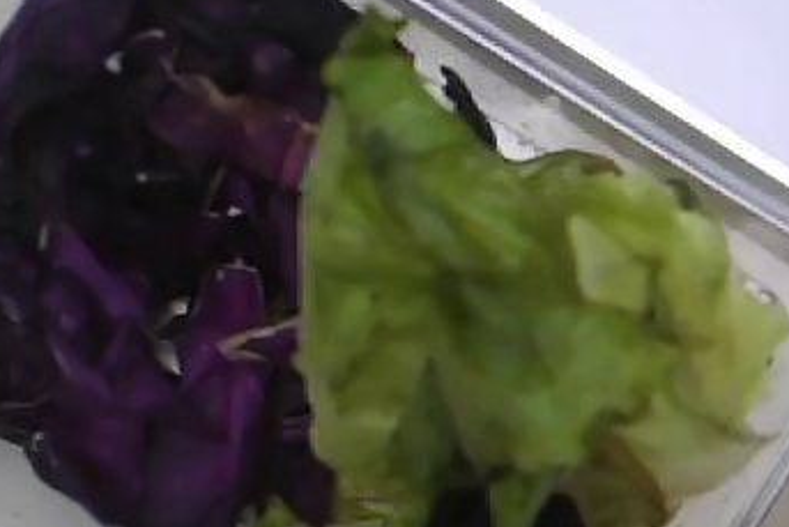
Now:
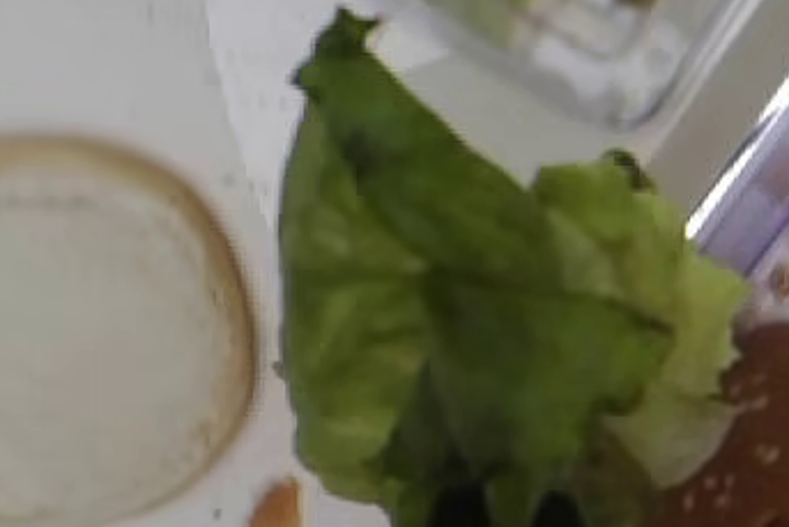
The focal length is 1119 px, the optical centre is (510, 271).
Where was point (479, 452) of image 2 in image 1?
moved
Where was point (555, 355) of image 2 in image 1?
moved
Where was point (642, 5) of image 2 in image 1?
out of view
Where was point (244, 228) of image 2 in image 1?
out of view
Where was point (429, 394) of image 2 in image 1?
moved
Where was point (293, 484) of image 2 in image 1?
out of view
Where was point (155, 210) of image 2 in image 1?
out of view
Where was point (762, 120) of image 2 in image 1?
out of view
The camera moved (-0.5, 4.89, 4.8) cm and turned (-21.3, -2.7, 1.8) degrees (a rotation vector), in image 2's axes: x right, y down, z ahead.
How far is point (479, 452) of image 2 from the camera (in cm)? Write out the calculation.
Match in image 1: it moved, so can't triangulate
Depth by eye ≈ 11.0 cm
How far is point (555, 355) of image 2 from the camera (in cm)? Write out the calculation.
Match in image 1: it moved, so can't triangulate
Depth by eye ≈ 10.8 cm
